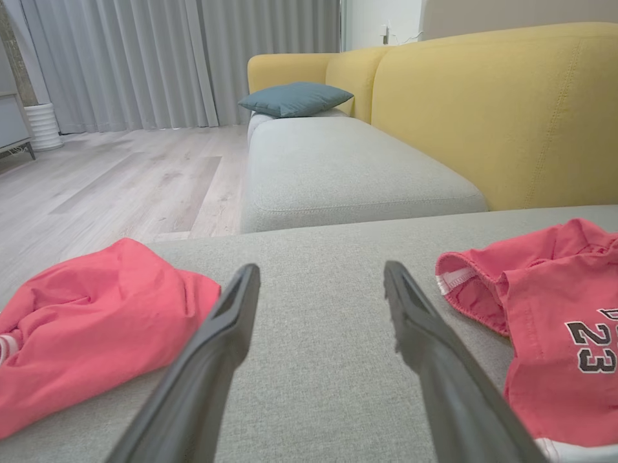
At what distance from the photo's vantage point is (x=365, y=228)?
481mm

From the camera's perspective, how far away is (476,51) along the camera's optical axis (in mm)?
820

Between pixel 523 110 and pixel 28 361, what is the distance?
0.86 m

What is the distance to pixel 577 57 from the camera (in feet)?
1.84

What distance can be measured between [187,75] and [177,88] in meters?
0.18

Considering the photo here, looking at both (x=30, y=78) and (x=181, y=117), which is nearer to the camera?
(x=30, y=78)

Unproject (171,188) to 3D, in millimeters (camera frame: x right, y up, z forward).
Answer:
(-768, 242, 1802)

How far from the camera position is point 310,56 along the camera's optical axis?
107.88 inches

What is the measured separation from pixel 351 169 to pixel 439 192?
8.34 inches

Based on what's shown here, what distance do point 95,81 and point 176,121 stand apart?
845mm

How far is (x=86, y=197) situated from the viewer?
1713mm

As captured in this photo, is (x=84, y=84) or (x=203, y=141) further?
(x=84, y=84)

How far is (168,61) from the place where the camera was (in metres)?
3.31

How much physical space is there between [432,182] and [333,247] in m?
0.42

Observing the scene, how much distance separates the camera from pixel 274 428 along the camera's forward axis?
8.40 inches

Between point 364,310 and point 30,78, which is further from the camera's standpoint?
point 30,78

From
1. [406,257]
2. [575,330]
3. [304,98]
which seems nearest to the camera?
[575,330]

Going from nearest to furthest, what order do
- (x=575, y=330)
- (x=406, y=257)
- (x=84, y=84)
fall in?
(x=575, y=330)
(x=406, y=257)
(x=84, y=84)

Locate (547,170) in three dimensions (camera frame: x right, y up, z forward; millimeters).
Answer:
(499, 129, 637)

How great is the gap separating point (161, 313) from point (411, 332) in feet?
0.74

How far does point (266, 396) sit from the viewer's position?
0.23 m

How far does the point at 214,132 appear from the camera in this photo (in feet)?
10.87

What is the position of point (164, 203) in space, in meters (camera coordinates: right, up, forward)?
(-0.723, 0.142, 1.609)
